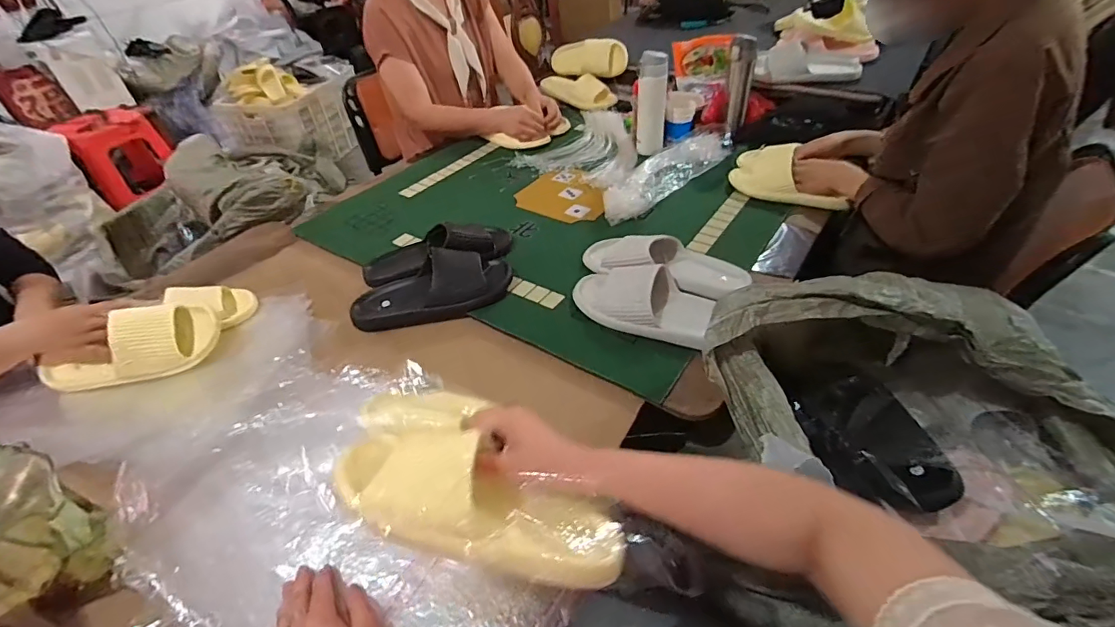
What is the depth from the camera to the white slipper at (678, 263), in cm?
85.4
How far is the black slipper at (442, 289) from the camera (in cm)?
84.1
